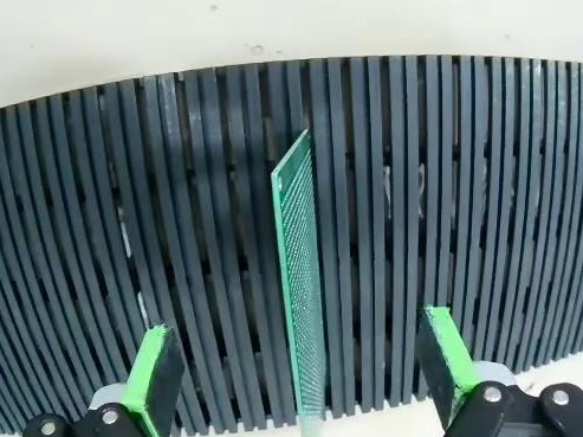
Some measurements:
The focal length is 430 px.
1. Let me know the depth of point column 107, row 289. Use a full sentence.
Point column 107, row 289 sits 178 mm from the camera.
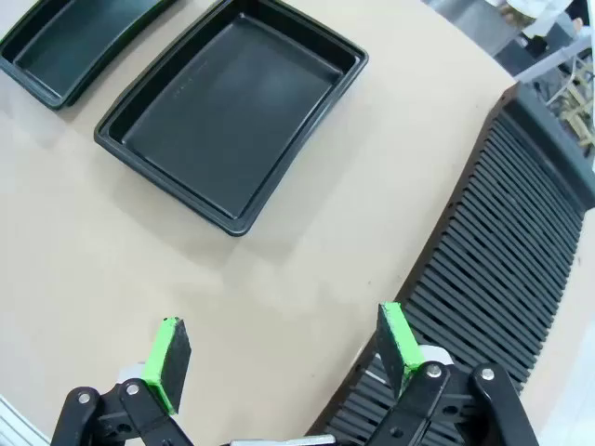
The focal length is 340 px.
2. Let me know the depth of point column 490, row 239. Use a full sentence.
Point column 490, row 239 sits 268 mm from the camera.
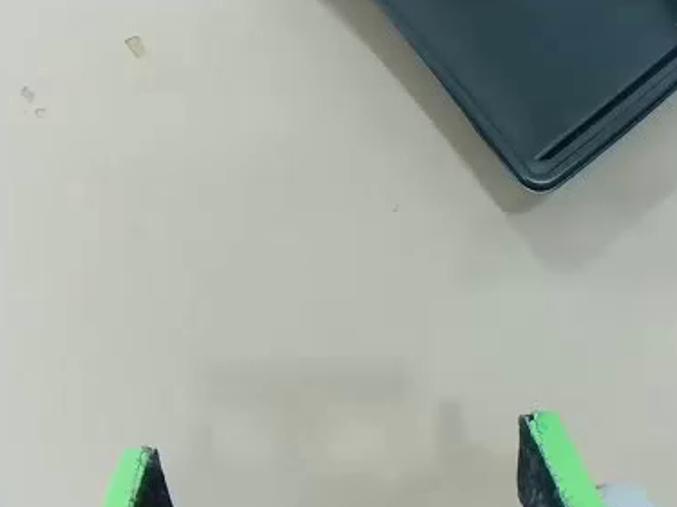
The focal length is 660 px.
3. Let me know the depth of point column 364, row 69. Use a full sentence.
Point column 364, row 69 sits 262 mm from the camera.
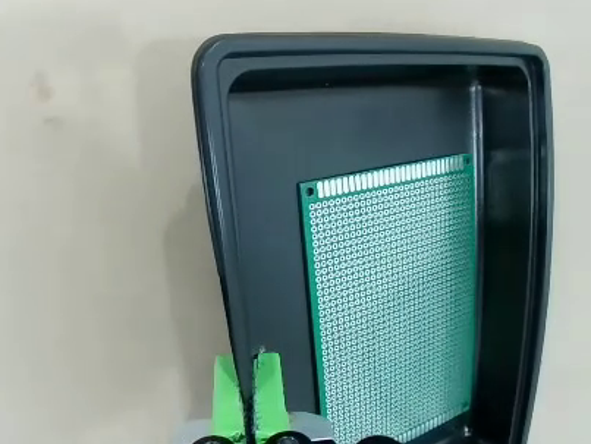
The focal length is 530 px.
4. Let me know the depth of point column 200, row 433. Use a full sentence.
Point column 200, row 433 sits 112 mm from the camera.
